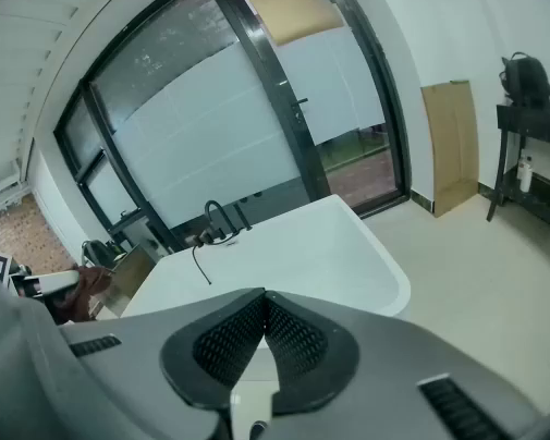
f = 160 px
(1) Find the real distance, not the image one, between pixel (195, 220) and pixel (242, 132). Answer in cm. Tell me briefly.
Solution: Somewhere around 98.4cm.
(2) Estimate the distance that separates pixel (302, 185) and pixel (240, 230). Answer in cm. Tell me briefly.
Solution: It comes to 69.8cm.
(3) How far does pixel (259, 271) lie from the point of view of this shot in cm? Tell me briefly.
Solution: Roughly 108.3cm from the viewpoint.
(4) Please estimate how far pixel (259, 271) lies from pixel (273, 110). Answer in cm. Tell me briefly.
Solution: Around 116.3cm.
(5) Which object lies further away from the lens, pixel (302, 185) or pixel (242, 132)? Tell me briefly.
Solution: Pixel (302, 185), it's more distant.
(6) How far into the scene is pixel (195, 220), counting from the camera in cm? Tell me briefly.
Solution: Looks like 157.9cm.
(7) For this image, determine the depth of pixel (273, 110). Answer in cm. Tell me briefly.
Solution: I'd estimate 107.1cm.
